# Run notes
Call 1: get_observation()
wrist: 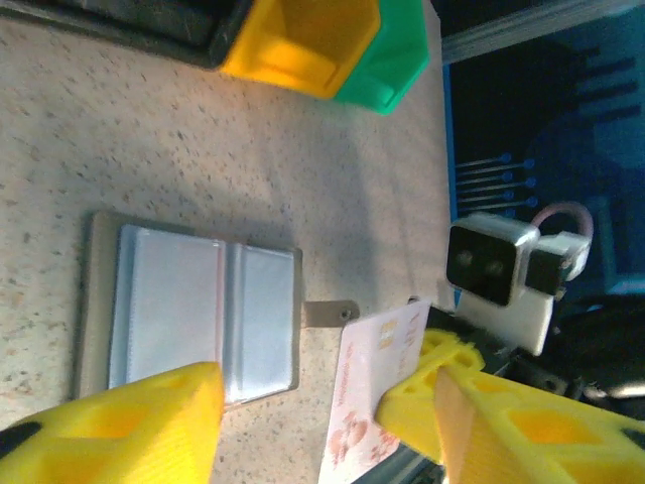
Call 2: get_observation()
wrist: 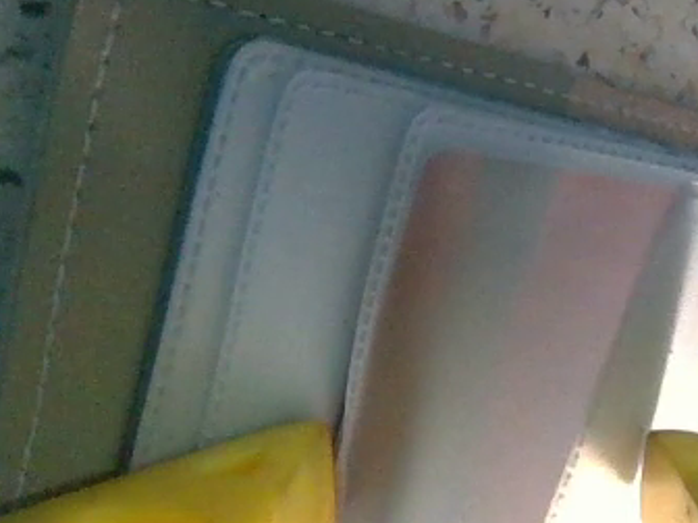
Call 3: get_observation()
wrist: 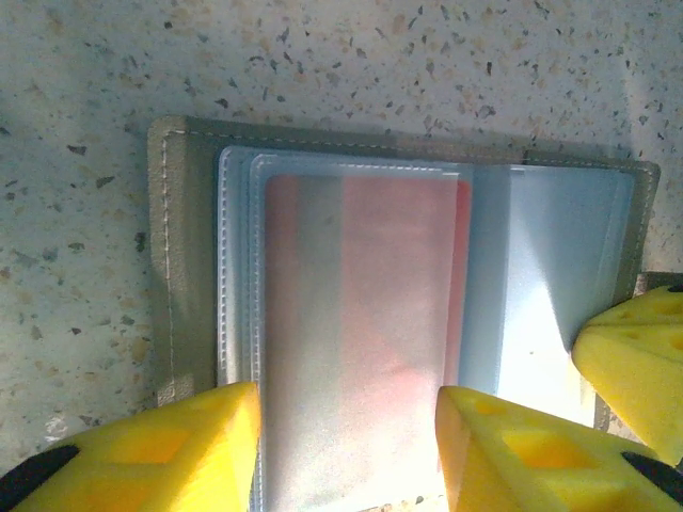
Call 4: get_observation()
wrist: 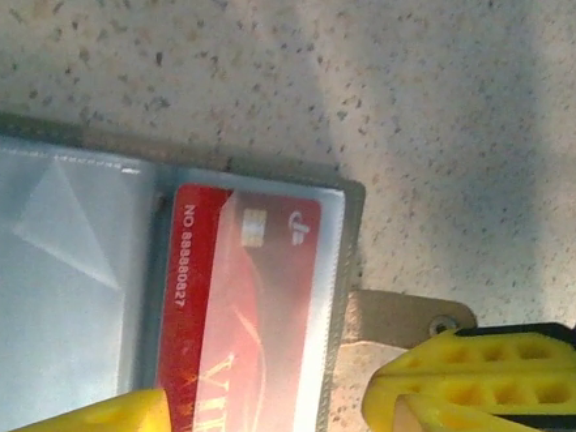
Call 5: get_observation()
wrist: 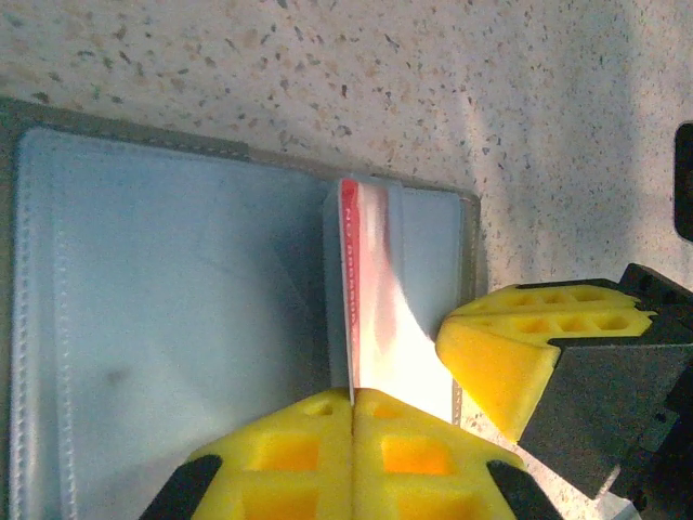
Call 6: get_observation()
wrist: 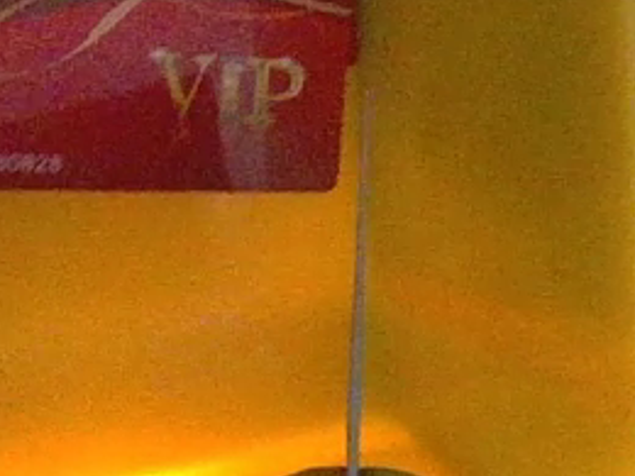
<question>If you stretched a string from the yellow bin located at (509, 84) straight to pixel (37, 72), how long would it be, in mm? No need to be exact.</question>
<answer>I'd say 78 mm.</answer>
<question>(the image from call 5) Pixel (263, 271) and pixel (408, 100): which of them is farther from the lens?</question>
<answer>Pixel (408, 100) is further away.</answer>
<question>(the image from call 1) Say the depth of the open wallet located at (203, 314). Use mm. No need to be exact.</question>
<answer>The open wallet located at (203, 314) sits about 215 mm away.</answer>
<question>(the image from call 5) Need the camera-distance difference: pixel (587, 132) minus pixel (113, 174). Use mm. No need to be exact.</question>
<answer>Depth difference is 129 mm.</answer>
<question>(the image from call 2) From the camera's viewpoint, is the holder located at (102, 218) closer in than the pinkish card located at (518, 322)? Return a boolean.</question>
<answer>True</answer>
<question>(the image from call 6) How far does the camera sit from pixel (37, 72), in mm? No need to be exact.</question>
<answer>Roughly 158 mm.</answer>
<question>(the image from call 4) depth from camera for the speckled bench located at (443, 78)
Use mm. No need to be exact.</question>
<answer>Close to 222 mm.</answer>
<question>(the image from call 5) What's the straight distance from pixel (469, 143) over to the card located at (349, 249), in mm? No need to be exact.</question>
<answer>Looks like 91 mm.</answer>
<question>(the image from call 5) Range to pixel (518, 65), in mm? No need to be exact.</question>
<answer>Its depth is about 177 mm.</answer>
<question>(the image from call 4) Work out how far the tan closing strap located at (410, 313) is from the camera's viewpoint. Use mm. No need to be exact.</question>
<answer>192 mm from the camera.</answer>
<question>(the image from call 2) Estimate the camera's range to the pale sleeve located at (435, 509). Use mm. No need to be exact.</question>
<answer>The pale sleeve located at (435, 509) sits about 112 mm away.</answer>
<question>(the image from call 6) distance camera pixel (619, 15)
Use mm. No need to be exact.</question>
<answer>Roughly 127 mm.</answer>
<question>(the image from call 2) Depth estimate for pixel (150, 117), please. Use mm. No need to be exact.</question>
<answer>Approximately 82 mm.</answer>
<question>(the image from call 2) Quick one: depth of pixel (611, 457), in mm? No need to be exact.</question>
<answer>The depth is 123 mm.</answer>
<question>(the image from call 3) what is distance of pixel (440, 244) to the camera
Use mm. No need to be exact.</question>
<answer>Somewhere near 112 mm.</answer>
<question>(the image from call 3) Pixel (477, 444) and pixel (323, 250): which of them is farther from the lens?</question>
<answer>pixel (323, 250)</answer>
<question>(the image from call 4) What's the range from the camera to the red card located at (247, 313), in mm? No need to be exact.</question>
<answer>Maybe 153 mm.</answer>
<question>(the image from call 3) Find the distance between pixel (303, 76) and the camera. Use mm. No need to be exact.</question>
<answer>Depth: 99 mm.</answer>
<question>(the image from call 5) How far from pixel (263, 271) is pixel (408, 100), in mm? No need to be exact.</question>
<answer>About 78 mm, straight-line.</answer>
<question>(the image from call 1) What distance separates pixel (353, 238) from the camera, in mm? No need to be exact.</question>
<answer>Roughly 391 mm.</answer>
